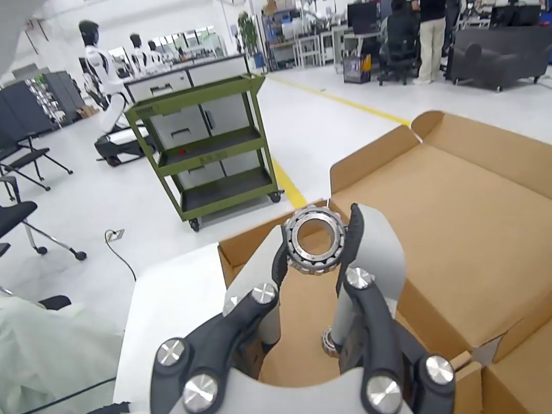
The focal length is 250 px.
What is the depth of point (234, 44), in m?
5.145
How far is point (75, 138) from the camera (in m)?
4.335
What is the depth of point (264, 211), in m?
1.606
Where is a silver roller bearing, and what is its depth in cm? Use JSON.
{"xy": [314, 264], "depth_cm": 12.5}
